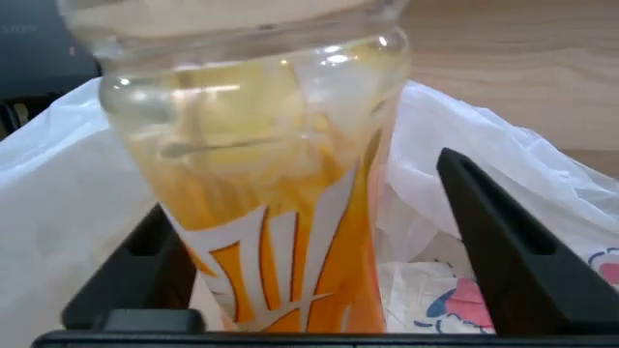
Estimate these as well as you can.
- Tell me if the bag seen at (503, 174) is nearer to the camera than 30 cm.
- Yep.
